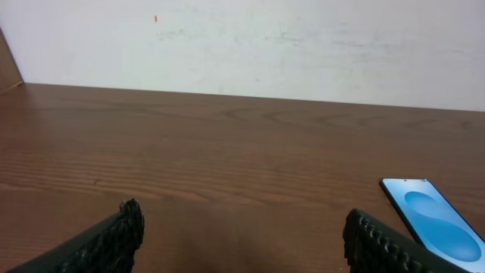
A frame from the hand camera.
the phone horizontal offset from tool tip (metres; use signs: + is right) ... 0.238
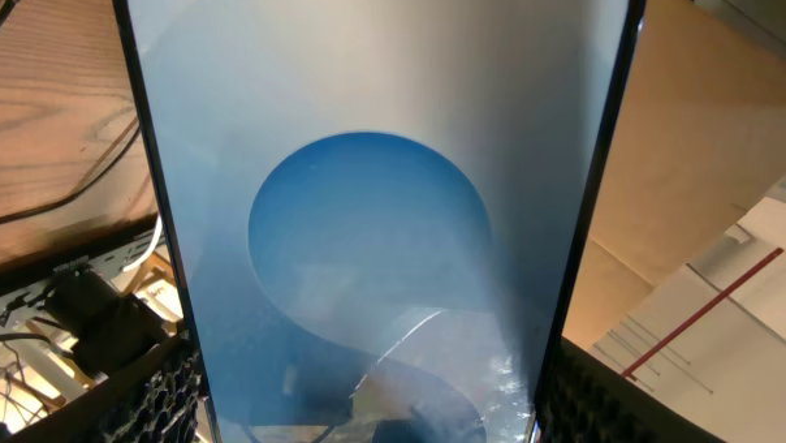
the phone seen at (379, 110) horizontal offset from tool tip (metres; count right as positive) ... 0.002
